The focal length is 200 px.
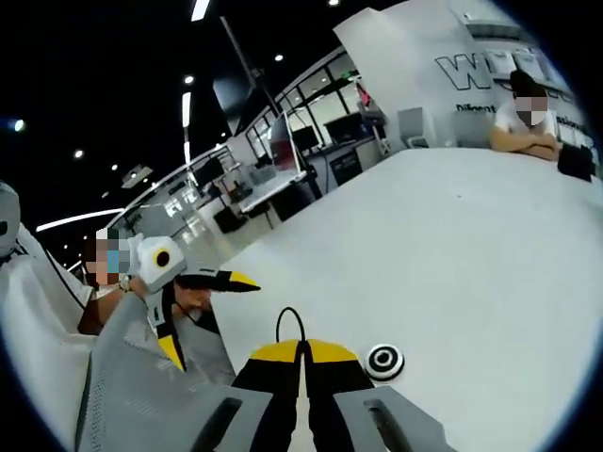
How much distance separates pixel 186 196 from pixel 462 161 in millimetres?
5317

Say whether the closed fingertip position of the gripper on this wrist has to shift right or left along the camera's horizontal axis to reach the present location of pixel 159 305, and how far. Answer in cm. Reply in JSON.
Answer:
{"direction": "left", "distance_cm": 19.9}

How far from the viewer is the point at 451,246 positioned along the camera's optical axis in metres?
0.274

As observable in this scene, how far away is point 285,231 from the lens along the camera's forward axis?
0.609m

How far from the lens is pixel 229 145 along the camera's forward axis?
4712mm

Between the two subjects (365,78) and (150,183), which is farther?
(150,183)

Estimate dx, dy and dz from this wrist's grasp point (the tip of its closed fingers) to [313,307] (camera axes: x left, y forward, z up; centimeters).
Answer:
(-1.1, 17.7, -4.4)

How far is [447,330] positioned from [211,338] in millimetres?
371

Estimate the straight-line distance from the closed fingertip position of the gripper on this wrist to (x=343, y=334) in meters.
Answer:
0.137

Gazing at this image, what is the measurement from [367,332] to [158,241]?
0.303m

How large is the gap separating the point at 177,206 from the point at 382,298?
17.428 feet

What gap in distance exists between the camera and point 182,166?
166.91 inches

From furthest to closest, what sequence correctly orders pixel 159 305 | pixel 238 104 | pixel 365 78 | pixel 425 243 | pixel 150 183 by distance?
pixel 150 183 > pixel 365 78 > pixel 238 104 > pixel 425 243 > pixel 159 305

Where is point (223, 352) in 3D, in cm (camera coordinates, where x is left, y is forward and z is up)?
(14.3, 29.6, -20.1)

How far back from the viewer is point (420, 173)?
59.0 cm

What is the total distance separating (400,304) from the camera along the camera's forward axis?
9.34 inches

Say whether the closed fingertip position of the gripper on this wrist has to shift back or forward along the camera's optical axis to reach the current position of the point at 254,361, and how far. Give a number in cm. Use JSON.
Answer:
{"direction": "back", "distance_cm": 5.2}

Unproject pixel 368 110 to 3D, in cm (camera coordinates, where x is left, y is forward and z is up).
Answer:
(-81.9, 201.9, 163.1)

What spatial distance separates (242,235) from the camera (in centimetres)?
342.9

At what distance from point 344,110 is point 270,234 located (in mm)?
3580

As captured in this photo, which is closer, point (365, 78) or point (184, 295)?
point (184, 295)

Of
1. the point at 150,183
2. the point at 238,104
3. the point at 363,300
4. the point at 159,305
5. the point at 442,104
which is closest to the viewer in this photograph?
the point at 159,305

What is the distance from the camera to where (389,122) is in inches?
78.93

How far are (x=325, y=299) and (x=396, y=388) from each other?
0.591 feet

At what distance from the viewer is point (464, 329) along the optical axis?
6.25 inches

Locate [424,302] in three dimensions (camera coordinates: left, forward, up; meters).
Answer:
(-0.160, 0.221, -0.083)
